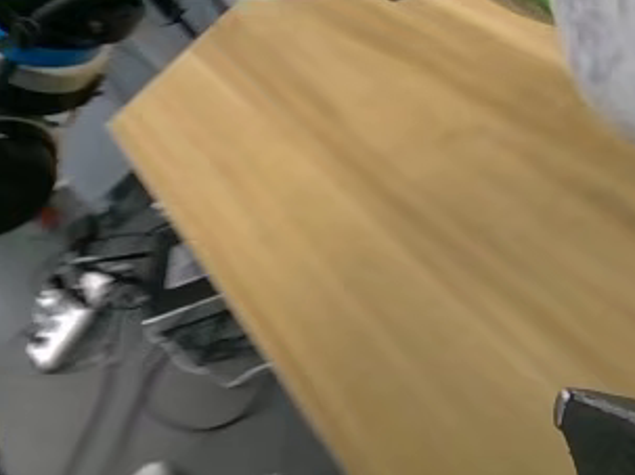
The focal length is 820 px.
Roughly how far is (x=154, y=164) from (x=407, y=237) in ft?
0.83

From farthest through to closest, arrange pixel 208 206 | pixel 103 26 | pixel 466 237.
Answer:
pixel 208 206
pixel 466 237
pixel 103 26

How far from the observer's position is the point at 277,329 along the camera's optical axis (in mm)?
433

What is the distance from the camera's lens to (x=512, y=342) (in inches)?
13.81

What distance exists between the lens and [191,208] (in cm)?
54.2

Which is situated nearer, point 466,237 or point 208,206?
point 466,237

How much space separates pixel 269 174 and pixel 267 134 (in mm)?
38

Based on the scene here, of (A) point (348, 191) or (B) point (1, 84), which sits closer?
(B) point (1, 84)

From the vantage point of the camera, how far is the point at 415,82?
0.49m

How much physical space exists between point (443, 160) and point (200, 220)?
0.546 ft

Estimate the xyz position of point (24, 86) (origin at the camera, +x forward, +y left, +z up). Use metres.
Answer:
(0.310, 0.112, 0.058)

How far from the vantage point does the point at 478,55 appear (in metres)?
0.47

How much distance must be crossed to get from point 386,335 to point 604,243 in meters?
0.10

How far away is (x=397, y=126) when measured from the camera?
478 millimetres

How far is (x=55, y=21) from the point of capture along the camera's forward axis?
28.8 cm

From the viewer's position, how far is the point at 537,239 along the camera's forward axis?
1.240ft

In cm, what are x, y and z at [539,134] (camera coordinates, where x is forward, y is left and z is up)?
(41.4, -10.4, 4.8)

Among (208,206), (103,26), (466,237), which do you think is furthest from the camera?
(208,206)

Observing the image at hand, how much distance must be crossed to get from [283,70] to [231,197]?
4.30 inches

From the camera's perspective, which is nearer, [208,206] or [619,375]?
[619,375]

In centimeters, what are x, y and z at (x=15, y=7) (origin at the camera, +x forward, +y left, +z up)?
(28.5, 10.5, 8.1)

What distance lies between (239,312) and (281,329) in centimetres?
3.6

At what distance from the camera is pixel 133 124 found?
0.65m
